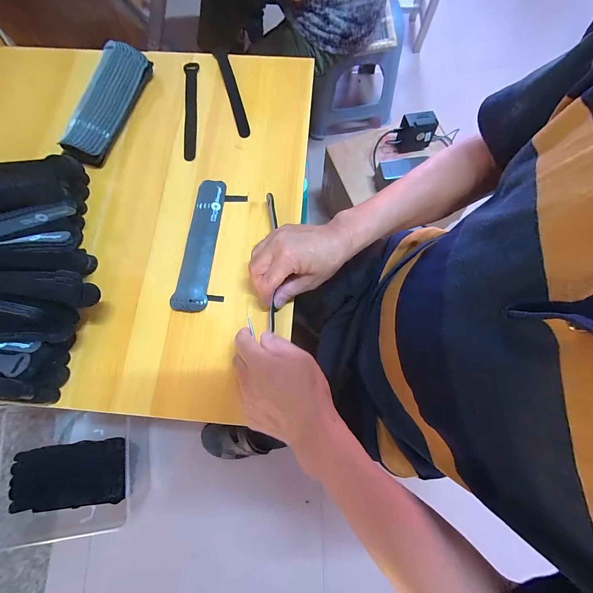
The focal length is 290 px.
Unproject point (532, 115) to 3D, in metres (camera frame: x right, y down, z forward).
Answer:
(0.222, -0.170, 0.273)

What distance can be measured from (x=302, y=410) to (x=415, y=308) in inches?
6.55

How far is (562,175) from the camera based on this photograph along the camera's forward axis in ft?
0.63

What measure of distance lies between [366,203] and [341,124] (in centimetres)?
81.5

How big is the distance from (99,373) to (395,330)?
0.38 m

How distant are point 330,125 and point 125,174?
75.5 centimetres

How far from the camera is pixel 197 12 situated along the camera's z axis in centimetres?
123.1

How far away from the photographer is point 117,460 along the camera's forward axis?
28.92 inches

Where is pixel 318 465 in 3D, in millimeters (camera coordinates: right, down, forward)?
(21, 160, 274)

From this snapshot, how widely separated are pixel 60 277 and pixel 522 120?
0.53m

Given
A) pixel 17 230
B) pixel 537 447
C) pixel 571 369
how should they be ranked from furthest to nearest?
pixel 17 230, pixel 537 447, pixel 571 369

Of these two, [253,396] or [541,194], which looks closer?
[541,194]

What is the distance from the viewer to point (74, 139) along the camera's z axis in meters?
0.43

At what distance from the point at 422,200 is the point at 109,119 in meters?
0.48

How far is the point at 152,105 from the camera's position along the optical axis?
489mm

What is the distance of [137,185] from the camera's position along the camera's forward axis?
482 millimetres

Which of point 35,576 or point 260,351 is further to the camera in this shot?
point 35,576

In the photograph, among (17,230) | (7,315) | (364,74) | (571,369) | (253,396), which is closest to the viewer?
(571,369)

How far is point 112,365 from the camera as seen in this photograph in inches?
14.70

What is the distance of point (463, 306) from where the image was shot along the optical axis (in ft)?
0.85

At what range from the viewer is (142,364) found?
371mm

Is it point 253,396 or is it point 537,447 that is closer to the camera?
point 537,447

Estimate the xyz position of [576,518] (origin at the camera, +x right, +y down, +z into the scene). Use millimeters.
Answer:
(174, 138, 180)
